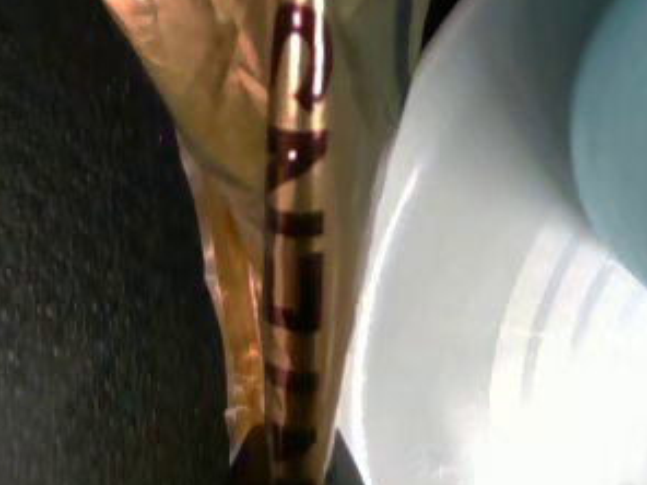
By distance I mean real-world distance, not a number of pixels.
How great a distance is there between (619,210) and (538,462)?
0.045 m

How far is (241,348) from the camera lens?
11.4 cm

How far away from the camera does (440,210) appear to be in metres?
0.107

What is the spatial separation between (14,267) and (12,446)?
31 mm

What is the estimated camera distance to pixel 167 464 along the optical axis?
120 millimetres

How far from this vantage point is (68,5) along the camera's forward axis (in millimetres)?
98

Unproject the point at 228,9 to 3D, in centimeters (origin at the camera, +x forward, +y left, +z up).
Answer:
(9.4, 1.3, 3.1)

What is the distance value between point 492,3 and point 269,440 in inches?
2.57

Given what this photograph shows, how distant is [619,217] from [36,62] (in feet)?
0.300

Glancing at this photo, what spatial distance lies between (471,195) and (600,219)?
2.2cm

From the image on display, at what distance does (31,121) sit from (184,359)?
44mm

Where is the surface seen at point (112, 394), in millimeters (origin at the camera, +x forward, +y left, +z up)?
(116, 34, -25)

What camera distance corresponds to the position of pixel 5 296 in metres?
0.109

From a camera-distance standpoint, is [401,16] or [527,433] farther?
[527,433]

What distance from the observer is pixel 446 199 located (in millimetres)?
107

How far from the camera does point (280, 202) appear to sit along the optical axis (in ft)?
0.317

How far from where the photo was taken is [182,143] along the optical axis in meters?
0.102

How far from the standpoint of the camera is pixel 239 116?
0.321ft

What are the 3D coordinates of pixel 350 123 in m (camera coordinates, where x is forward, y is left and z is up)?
(0.099, -0.004, 0.017)

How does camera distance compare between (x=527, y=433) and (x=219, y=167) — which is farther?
(x=527, y=433)
